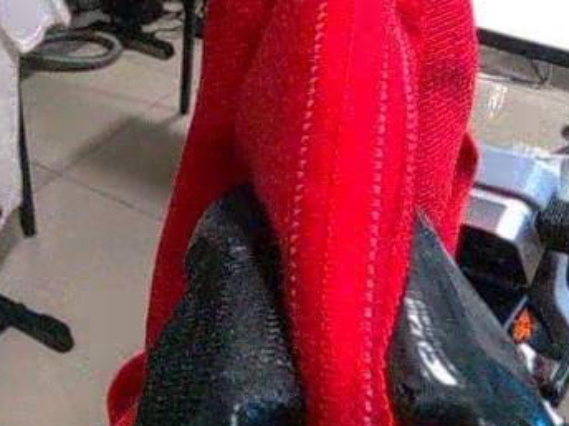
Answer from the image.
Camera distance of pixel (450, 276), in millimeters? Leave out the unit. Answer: 70
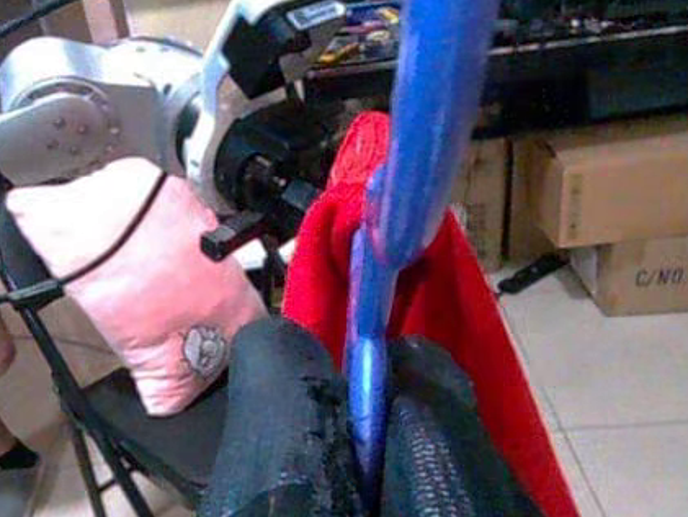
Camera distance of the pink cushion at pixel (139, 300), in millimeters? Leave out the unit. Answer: 888
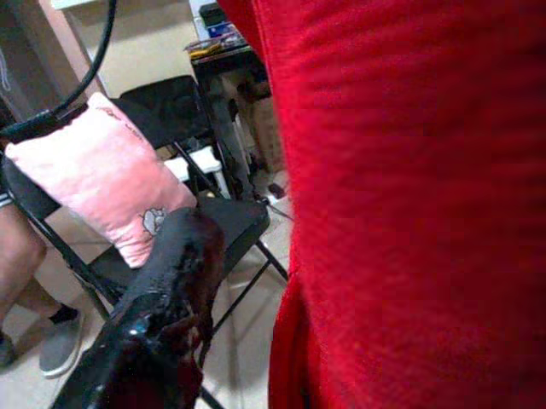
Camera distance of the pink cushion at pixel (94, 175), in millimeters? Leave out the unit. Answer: 754
